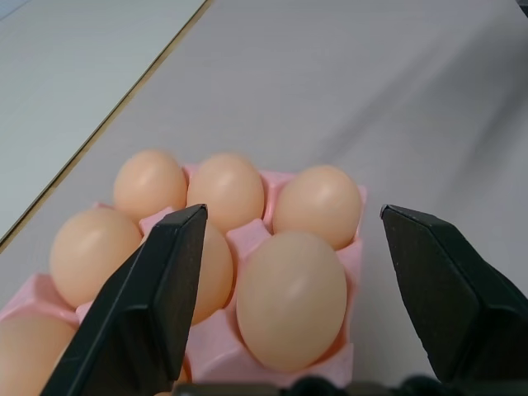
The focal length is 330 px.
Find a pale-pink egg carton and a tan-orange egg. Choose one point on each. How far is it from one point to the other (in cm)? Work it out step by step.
Pale-pink egg carton: pixel (217, 355), depth ≈ 9.9 cm
Tan-orange egg: pixel (292, 282), depth ≈ 10.2 cm
Difference in the image plane ≈ 3.2 cm
Depth difference = 10.2 - 9.9 = 0.3 cm
Total distance = sqrt(difference in the image plane^2 + depth difference^2) = sqrt(3.2^2 + 0.3^2) = 3.2 cm
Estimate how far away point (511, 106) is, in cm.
21.2
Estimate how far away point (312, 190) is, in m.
0.136
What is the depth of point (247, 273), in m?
0.109
